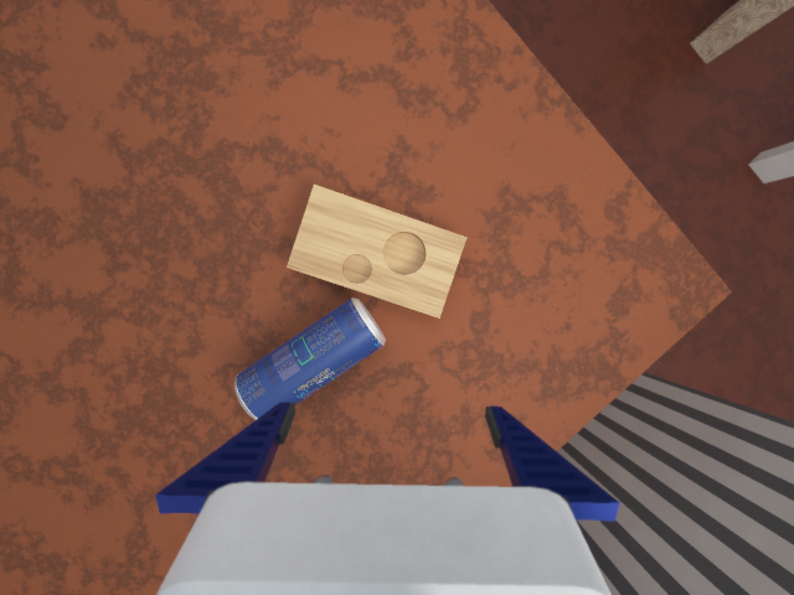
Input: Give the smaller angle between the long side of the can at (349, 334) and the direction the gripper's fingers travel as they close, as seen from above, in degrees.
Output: ~35°
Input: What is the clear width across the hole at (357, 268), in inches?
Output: ~1.1 inches
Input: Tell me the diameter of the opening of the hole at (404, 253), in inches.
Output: ~1.6 inches
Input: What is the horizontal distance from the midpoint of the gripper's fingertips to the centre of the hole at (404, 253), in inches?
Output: ~3.1 inches
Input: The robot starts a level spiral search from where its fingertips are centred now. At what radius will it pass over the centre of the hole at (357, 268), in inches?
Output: ~2.6 inches
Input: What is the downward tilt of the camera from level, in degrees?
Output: ~87°
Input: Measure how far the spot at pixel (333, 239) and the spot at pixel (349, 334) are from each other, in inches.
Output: ~3.5 inches
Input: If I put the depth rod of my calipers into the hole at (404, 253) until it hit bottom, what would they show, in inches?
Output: ~0.5 inches
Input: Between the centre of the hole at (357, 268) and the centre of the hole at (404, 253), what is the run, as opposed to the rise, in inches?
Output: ~1.8 inches
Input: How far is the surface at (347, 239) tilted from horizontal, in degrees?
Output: ~0°
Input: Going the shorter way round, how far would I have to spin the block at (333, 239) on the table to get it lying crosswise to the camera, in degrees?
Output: ~19°
